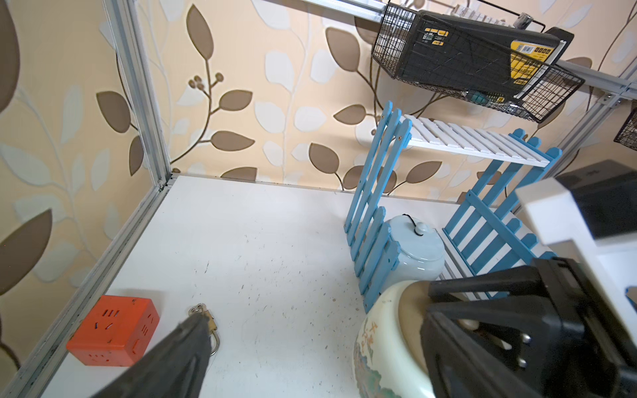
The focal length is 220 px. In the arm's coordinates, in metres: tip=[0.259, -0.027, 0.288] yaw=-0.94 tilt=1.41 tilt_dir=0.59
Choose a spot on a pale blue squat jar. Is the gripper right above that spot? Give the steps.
Pale blue squat jar: pixel (418, 251)
Going straight down, the gripper lands: below the picture
Gap right in the picture ≈ 0.198 m
Gap up in the picture ≈ 0.195 m
Picture right, in the arm's axes = (cos(yaw), sin(yaw)) = (cos(-0.94), sin(-0.94)) = (0.590, -0.808)
Picture up, in the arm's axes = (-sin(yaw), cos(yaw)) = (0.808, 0.590)
Move = gap right * picture right + gap up * picture up = 0.198 * (0.590, -0.808) + 0.195 * (0.808, 0.590) = (0.274, -0.045) m
Target = tip + move = (0.259, -0.027) + (0.274, -0.045) = (0.533, -0.072) m
Distance to move = sqrt(0.274^2 + (-0.045)^2) = 0.278 m
Lined up (within 0.02 m)? 0.278 >= 0.02, so no
